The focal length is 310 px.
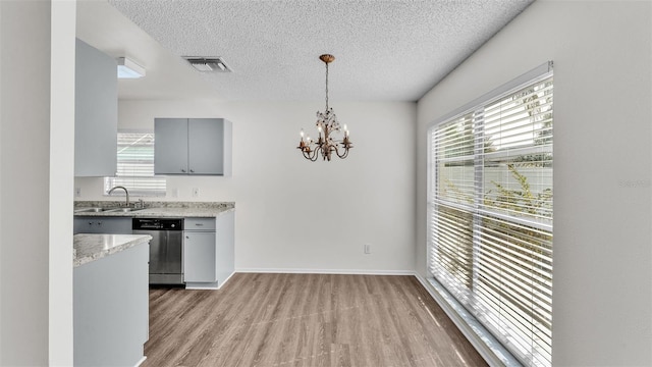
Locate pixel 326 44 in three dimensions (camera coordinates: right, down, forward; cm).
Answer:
(0, -110, 247)

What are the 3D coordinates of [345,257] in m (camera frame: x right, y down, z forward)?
(0.28, 1.04, 4.38)

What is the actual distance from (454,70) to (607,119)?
1807 mm

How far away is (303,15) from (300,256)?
3181 millimetres

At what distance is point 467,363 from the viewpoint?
225 centimetres

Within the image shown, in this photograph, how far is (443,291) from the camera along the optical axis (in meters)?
3.33

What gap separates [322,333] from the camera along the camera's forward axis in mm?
2660

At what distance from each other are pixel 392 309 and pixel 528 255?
1.61 m

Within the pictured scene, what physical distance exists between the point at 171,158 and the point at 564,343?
4227 mm

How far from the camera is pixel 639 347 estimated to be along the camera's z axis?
1218mm

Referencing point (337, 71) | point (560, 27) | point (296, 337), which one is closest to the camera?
point (560, 27)

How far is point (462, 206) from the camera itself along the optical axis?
2.96 metres

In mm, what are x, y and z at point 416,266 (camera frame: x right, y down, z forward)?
(1247, 1148, 4316)

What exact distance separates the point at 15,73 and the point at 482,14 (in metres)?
2.31

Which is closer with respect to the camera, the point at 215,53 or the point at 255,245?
the point at 215,53

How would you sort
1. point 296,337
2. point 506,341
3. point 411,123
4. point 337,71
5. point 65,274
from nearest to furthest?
point 65,274 < point 506,341 < point 296,337 < point 337,71 < point 411,123

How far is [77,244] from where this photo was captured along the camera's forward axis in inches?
74.4

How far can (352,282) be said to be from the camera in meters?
3.99

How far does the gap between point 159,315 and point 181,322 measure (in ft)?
1.05

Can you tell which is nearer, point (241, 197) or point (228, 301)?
point (228, 301)

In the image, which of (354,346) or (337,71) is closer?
(354,346)

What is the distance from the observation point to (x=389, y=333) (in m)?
2.67

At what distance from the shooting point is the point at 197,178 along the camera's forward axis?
4.39 m
